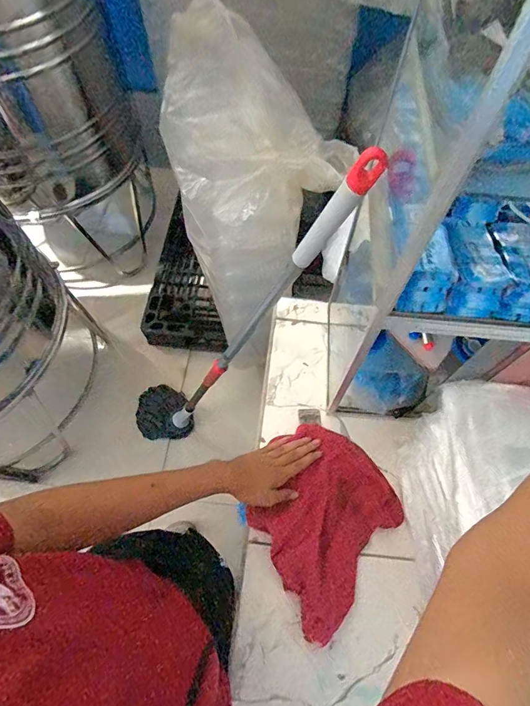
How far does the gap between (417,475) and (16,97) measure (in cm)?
140.7

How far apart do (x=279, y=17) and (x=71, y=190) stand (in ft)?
3.283

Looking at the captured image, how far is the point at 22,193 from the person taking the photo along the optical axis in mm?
1367

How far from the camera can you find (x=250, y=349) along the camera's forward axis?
1490mm

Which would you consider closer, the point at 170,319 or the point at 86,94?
the point at 86,94

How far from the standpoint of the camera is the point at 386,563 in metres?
0.555

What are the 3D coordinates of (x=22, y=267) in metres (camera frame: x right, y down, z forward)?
(-0.643, -0.227, 1.049)

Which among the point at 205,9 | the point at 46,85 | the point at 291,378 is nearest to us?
the point at 291,378

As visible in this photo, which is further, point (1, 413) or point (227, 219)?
point (1, 413)

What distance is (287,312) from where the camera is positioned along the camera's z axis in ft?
2.522

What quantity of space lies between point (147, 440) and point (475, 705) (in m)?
1.455

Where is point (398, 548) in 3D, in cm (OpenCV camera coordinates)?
(20.1, 29.1, 56.0)

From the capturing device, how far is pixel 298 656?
0.504 metres

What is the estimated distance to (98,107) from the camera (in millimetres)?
1248

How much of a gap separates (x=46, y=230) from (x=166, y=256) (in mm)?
627

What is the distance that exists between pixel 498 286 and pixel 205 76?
94.9 cm

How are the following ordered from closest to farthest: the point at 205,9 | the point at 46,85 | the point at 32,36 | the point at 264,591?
the point at 264,591
the point at 205,9
the point at 32,36
the point at 46,85

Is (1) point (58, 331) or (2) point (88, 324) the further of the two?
(2) point (88, 324)

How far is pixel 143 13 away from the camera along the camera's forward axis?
1125mm

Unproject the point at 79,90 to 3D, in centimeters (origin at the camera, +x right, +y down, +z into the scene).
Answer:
(-56.1, -79.8, 118.9)

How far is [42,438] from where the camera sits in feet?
4.346

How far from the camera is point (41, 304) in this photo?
1100mm

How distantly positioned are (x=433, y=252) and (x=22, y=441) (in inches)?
53.85
